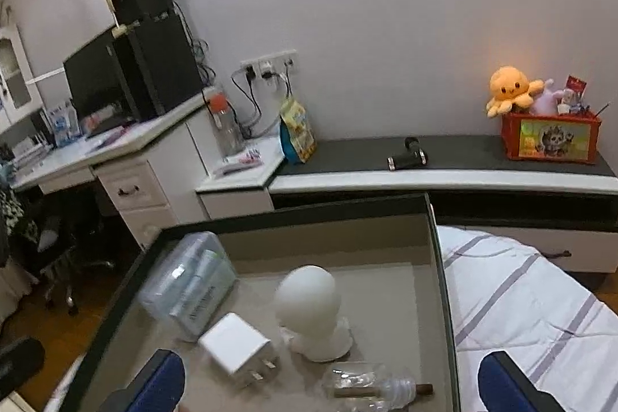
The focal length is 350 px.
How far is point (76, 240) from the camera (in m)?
1.49
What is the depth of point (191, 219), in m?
1.22
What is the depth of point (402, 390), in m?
0.21
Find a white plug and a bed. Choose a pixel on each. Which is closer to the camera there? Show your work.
White plug: pixel (236, 348), depth ~ 25.0 cm
Bed: pixel (565, 320), depth ~ 22.4 cm
Comparison: 22.4 < 25.0
Closer: bed
